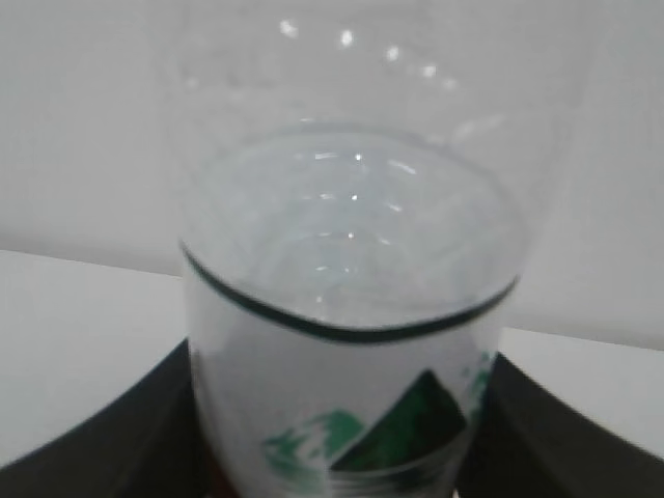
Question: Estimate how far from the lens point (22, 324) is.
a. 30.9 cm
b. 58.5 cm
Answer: a

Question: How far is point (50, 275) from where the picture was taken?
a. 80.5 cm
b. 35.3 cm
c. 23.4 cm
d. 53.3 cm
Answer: b

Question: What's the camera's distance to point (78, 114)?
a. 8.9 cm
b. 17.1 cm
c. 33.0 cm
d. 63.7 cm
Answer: c

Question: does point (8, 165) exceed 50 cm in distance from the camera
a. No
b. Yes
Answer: a

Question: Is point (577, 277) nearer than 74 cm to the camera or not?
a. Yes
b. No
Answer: a

